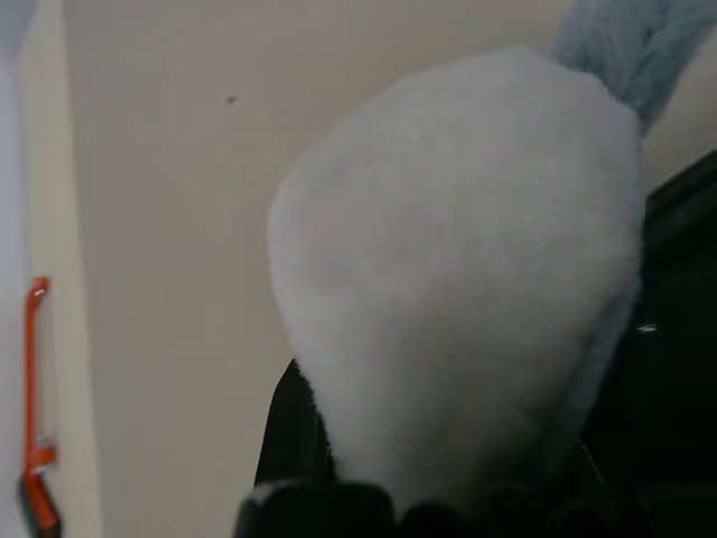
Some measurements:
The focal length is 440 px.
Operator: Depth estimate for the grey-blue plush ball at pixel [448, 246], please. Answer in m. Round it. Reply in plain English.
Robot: The grey-blue plush ball at pixel [448, 246] sits 0.06 m from the camera.
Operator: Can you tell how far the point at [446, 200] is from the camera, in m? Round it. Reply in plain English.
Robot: The point at [446, 200] sits 0.06 m from the camera.
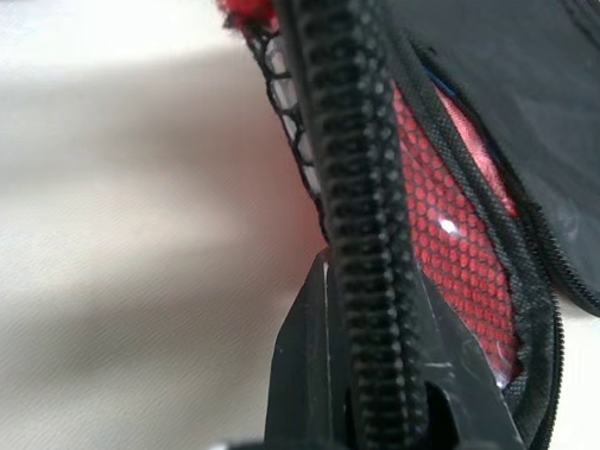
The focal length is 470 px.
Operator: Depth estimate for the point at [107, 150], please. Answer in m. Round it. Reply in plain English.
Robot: The point at [107, 150] sits 0.15 m from the camera.
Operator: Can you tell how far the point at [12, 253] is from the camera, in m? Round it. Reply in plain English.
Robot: The point at [12, 253] sits 0.13 m from the camera.
